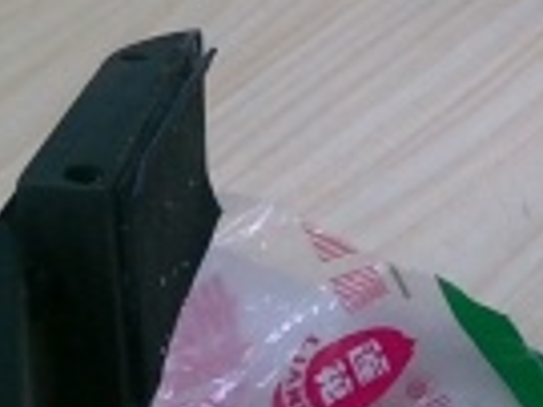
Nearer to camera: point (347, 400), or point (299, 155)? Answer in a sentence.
The nearer to the camera, of point (347, 400) and point (299, 155), is point (347, 400).
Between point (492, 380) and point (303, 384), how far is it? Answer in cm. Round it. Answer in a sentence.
Point (492, 380) lies at a distance from point (303, 384) of about 4 cm.
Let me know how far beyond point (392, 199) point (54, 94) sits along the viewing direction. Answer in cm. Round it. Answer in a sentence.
How much farther point (54, 94) is than point (392, 199) from the camera: 5 cm.
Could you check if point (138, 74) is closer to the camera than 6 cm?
no
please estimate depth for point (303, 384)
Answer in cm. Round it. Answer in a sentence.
The picture puts point (303, 384) at a depth of 17 cm.
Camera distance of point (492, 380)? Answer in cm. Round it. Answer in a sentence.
In this image, the depth of point (492, 380) is roughly 16 cm.
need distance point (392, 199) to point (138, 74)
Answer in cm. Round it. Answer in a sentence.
In the real scene, point (392, 199) and point (138, 74) are separated by 14 cm, point to point.
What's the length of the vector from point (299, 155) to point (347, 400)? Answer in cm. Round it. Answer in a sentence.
The distance of point (299, 155) from point (347, 400) is about 9 cm.
